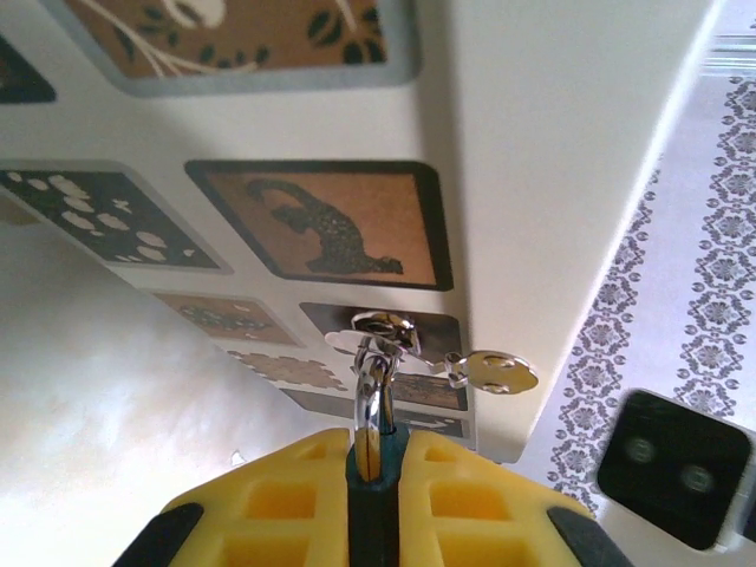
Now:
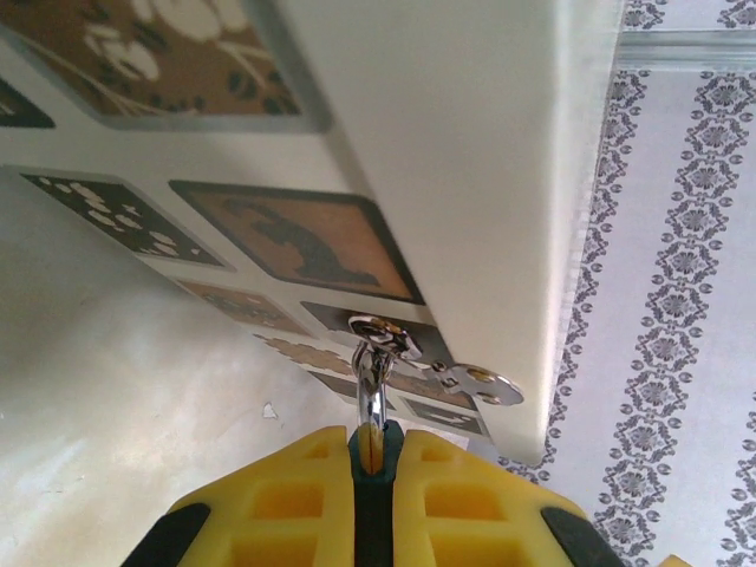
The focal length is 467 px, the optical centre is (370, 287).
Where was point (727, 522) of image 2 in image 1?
hidden
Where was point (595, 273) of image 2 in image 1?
hidden
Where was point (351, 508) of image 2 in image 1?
on the gripper
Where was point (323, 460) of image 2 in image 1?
on the gripper
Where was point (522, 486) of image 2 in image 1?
on the gripper
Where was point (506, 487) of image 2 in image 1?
on the gripper
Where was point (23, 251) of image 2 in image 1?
out of view
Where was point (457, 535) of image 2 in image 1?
on the gripper
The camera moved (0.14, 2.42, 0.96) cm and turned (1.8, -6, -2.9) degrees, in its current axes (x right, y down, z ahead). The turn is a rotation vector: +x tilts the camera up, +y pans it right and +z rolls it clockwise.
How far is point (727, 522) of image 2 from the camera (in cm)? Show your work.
Same point in image 1: hidden, so can't triangulate
Depth by eye: about 54.9 cm
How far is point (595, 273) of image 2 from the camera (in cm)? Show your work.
Same point in image 1: hidden, so can't triangulate
Depth by eye: about 65.6 cm
